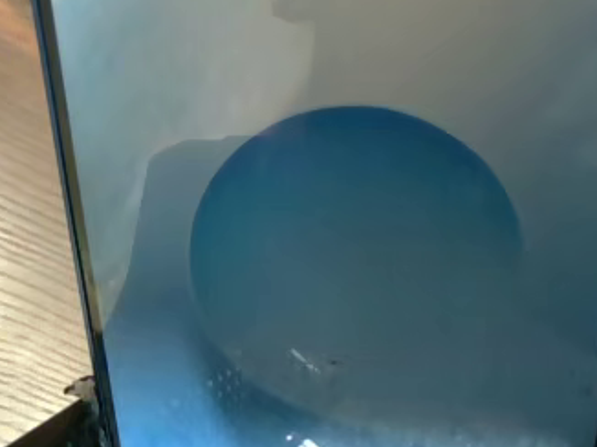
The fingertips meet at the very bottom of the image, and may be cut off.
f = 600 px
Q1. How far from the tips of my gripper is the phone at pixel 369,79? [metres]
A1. around 0.057 m

